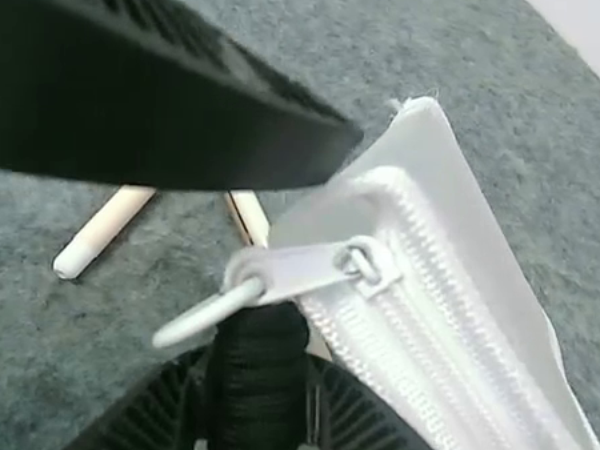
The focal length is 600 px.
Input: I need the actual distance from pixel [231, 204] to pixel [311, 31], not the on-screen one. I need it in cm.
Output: Approx. 14.7 centimetres.
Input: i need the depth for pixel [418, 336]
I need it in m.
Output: Approx. 0.136 metres.
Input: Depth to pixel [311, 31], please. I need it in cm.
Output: Approx. 38.5 centimetres.
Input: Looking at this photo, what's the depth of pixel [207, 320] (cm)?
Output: Approx. 12.0 centimetres.
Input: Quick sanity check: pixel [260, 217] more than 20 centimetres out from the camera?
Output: Yes.
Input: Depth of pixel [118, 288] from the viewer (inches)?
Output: Approx. 10.2 inches.
